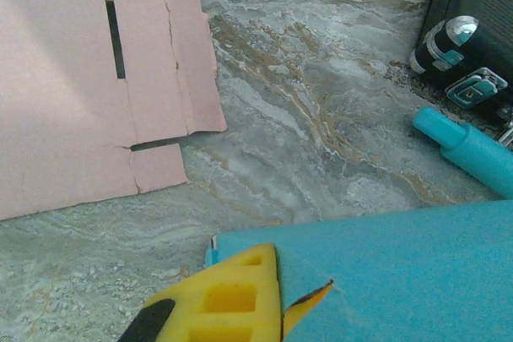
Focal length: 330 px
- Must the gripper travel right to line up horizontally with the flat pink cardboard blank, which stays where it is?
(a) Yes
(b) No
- b
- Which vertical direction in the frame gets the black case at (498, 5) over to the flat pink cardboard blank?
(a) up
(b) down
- b
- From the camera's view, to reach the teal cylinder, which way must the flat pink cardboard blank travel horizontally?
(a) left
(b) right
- b
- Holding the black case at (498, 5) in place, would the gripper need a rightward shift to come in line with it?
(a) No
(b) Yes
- b
